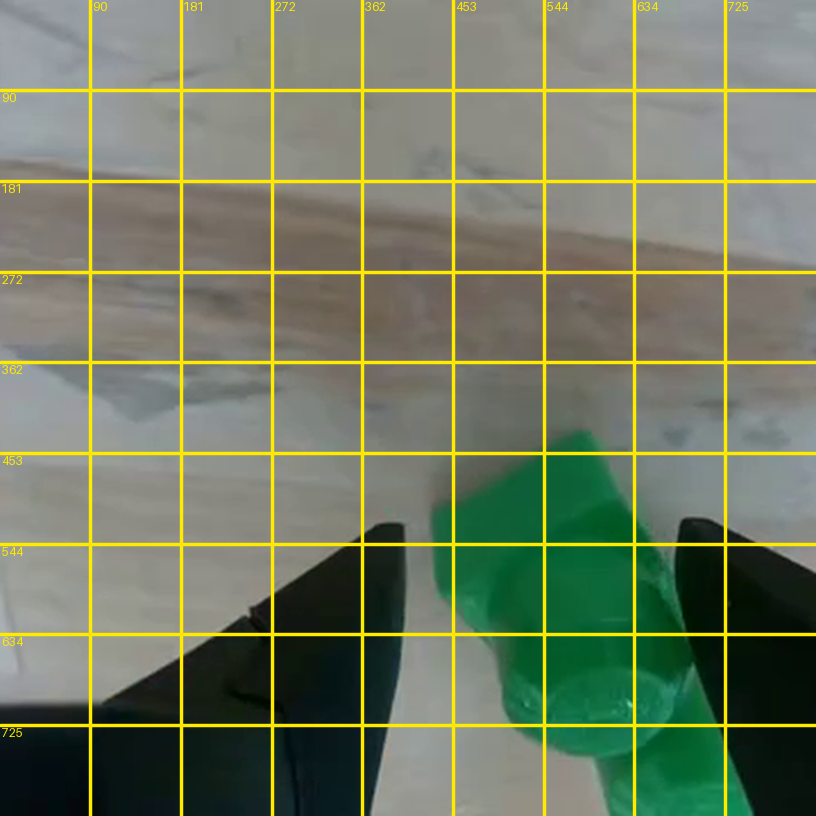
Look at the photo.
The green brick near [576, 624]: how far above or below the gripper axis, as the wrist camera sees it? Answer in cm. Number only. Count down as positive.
+0.4

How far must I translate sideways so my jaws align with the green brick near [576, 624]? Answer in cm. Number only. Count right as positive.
+0.4

